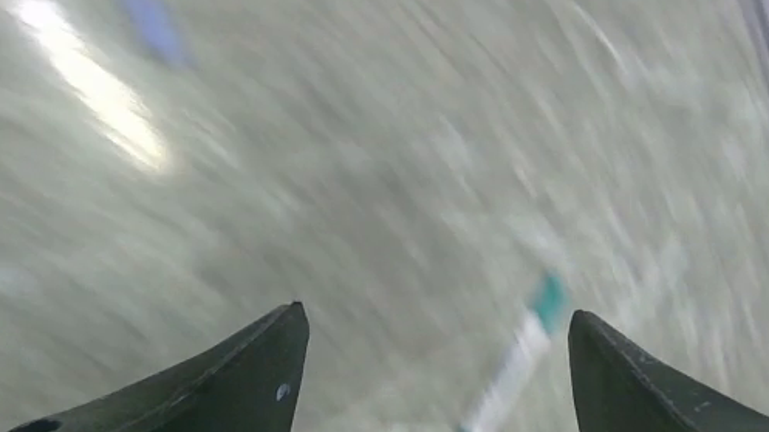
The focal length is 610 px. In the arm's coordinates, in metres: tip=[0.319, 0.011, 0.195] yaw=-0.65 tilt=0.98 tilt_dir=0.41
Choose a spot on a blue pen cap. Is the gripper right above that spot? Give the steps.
Blue pen cap: at (548, 304)
Where the gripper would land: (230, 260)
Gap right in the picture ~ 0.212 m
Gap up in the picture ~ -0.038 m
Picture right, in the arm's axes = (cos(yaw), sin(yaw)) = (cos(-0.65), sin(-0.65)) = (0.796, -0.605)
Picture up, in the arm's axes = (-sin(yaw), cos(yaw)) = (0.605, 0.796)
Move = gap right * picture right + gap up * picture up = 0.212 * (0.796, -0.605) + (-0.038) * (0.605, 0.796) = (0.146, -0.159) m
Target = tip + move = (0.319, 0.011) + (0.146, -0.159) = (0.465, -0.148) m
Length of the move = sqrt(0.146**2 + (-0.159)**2) = 0.216 m
Lined up (within 0.02 m)? 0.216 >= 0.02, so no
